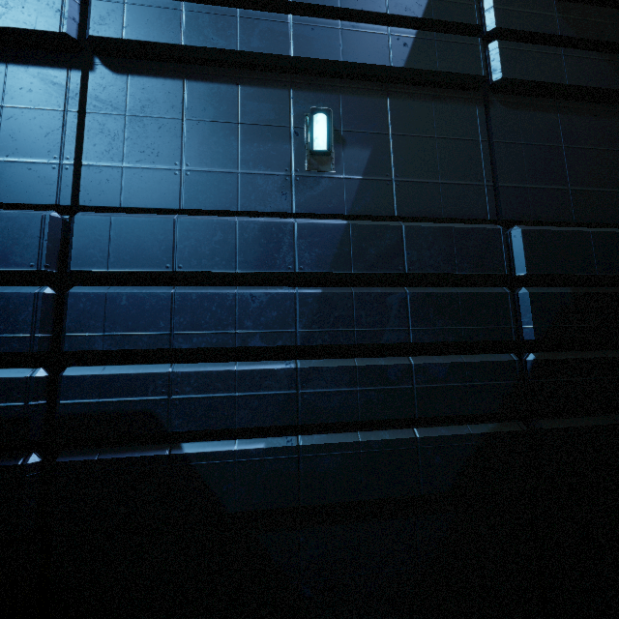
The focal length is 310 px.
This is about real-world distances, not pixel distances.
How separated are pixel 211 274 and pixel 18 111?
3.33 metres

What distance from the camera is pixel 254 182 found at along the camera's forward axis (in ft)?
14.2

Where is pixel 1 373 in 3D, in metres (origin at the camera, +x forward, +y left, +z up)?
(3.44, 3.43, -0.72)

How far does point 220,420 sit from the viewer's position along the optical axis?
3643 mm

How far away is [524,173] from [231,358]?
535cm

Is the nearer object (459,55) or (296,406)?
(296,406)

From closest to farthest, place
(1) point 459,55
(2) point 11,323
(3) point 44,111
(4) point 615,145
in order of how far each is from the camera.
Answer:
(2) point 11,323 → (3) point 44,111 → (1) point 459,55 → (4) point 615,145

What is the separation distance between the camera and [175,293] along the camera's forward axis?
3.77 meters

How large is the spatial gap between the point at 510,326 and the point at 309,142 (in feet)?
12.5

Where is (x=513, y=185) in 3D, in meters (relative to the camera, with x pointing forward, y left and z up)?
(4.90, -3.22, 1.97)

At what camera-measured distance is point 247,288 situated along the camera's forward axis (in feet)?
13.0

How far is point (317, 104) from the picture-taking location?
182 inches

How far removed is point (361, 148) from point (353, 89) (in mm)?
981

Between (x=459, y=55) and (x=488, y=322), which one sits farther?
(x=459, y=55)

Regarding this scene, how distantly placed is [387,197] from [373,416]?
3.09 metres

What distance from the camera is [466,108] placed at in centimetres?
498

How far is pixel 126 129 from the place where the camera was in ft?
13.8

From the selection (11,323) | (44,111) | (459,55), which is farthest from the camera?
(459,55)

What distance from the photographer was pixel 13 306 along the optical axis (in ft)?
11.5

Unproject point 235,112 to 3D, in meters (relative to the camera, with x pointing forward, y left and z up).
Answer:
(4.44, 1.06, 2.82)

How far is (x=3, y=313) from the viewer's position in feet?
11.5

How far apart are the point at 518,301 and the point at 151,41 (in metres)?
6.27

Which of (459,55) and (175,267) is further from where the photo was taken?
(459,55)
